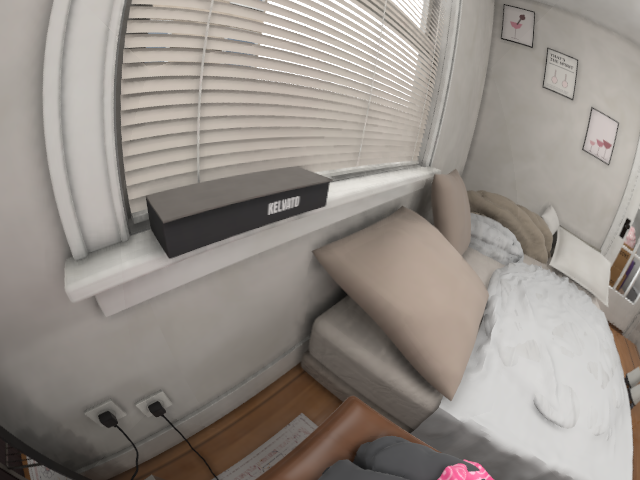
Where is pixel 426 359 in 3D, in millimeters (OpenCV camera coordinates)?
(268, 301, 550)

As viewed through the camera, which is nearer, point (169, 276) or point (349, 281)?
point (169, 276)

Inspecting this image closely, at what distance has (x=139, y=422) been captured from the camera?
41.4 centimetres

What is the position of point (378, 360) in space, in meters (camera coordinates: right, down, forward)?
(0.171, 0.352, 0.669)

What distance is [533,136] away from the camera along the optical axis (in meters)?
1.476

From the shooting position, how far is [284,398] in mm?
801

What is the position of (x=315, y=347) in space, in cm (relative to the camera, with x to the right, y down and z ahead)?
(-1.5, 36.8, 81.3)

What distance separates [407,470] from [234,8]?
0.795m

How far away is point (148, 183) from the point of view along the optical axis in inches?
12.09

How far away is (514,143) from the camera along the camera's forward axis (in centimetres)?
162.0

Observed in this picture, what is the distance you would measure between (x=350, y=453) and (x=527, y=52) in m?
2.767

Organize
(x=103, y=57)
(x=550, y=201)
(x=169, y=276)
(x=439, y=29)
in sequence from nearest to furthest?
(x=103, y=57) → (x=169, y=276) → (x=439, y=29) → (x=550, y=201)

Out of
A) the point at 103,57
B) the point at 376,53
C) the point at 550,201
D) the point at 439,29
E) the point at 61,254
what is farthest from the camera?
the point at 550,201

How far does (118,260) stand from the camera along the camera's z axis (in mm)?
243

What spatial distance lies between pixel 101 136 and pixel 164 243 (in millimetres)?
155

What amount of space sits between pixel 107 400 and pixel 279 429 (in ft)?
1.875

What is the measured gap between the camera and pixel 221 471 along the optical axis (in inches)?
20.16

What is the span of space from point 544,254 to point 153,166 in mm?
2202

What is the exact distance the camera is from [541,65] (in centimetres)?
116.7

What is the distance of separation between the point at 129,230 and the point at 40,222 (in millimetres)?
139

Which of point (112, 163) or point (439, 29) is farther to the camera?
point (439, 29)

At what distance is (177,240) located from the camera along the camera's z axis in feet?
0.868

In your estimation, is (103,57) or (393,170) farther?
(393,170)
